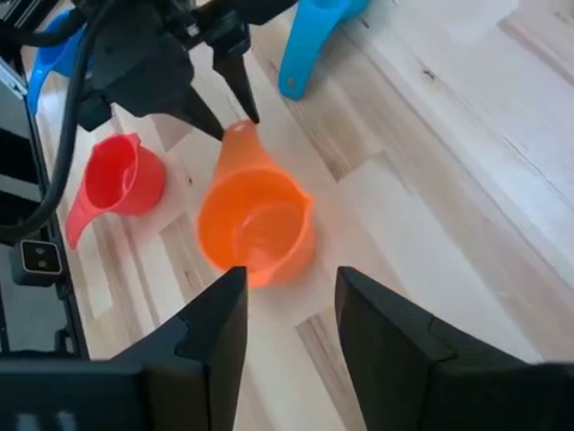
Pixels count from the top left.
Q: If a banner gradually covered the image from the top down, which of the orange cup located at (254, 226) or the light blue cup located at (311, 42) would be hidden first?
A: the light blue cup
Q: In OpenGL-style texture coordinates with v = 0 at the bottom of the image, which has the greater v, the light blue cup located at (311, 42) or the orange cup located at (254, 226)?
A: the light blue cup
